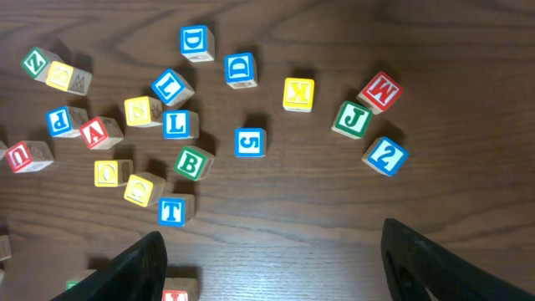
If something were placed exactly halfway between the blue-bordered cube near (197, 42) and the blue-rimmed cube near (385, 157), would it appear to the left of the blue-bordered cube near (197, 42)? no
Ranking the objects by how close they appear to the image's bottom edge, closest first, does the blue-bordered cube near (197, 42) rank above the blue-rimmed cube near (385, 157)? no
